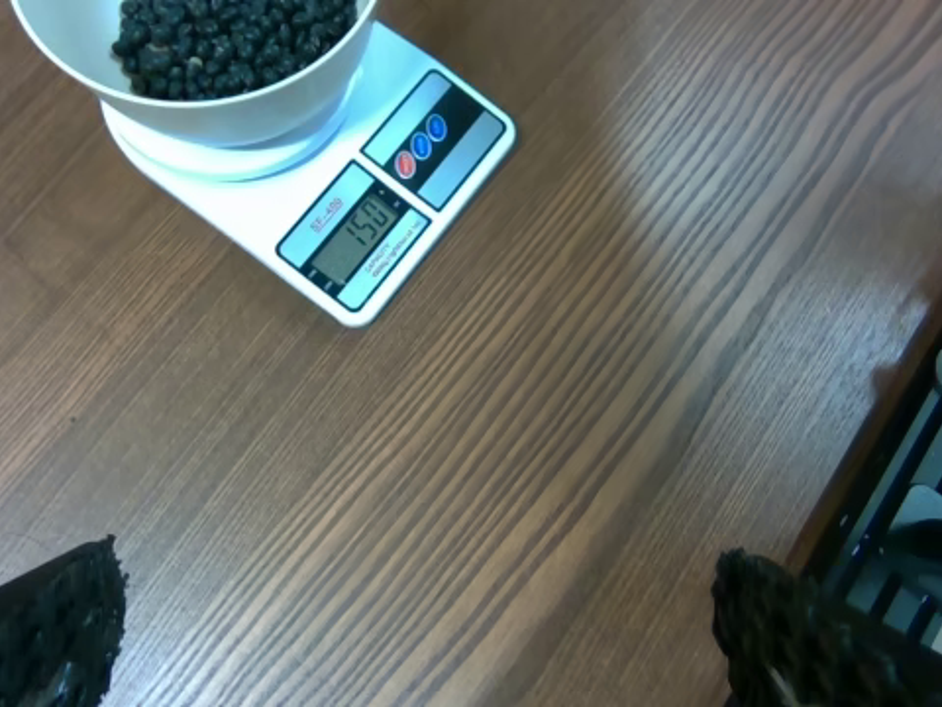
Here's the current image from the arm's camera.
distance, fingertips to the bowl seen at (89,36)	34 centimetres.
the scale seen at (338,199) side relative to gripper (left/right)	Left.
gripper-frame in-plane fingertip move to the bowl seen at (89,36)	17 centimetres to the left and 8 centimetres up.
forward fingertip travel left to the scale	27 centimetres.
